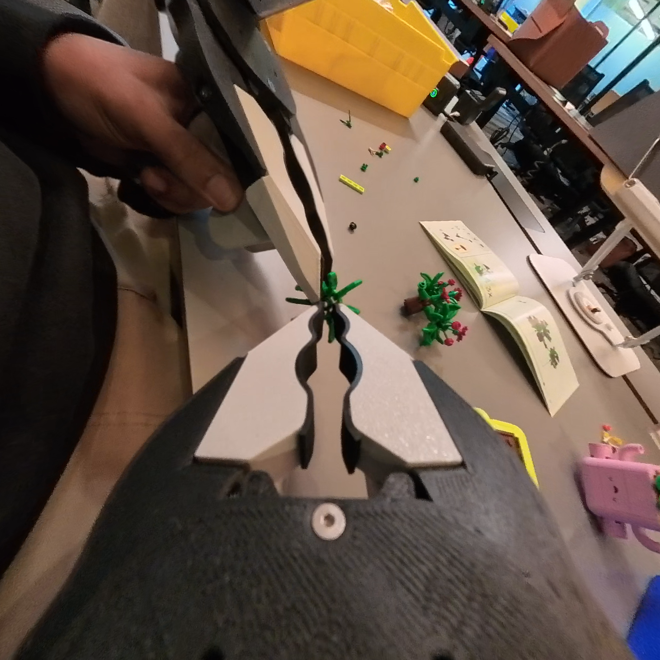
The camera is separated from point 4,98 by 134 millimetres.
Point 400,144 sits 451 millimetres from the camera.
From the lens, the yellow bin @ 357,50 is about 407 millimetres away.
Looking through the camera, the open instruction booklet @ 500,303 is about 350 millimetres away.
